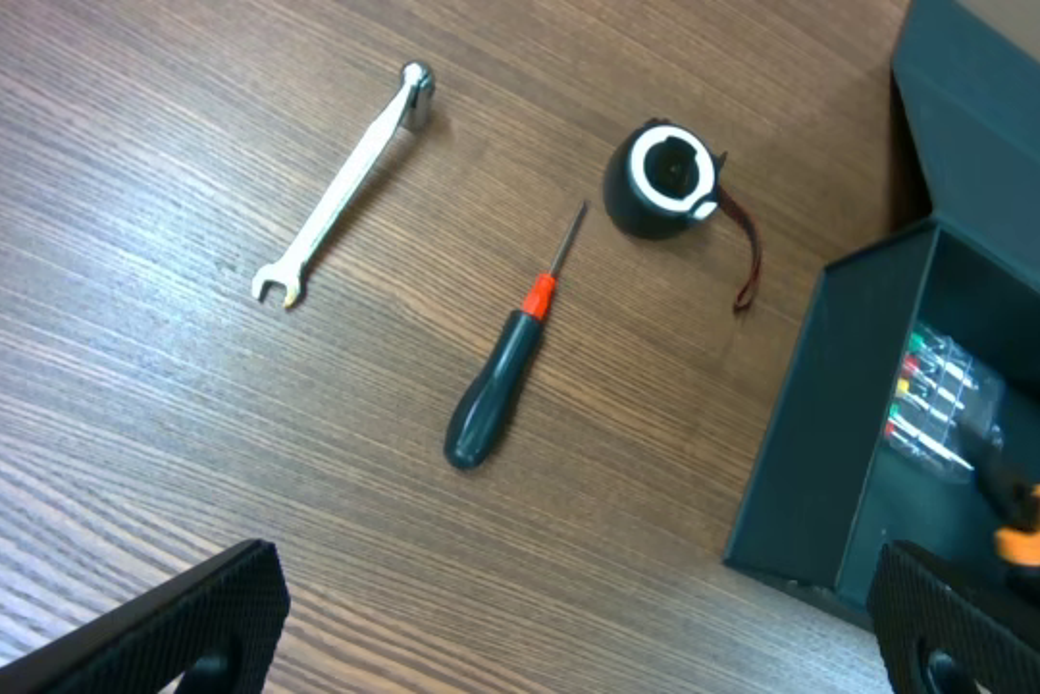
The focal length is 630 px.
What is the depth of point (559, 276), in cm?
31.7
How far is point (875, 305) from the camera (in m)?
0.307
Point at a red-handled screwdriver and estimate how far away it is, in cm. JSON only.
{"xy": [486, 407], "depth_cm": 28.0}
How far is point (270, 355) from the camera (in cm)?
27.1
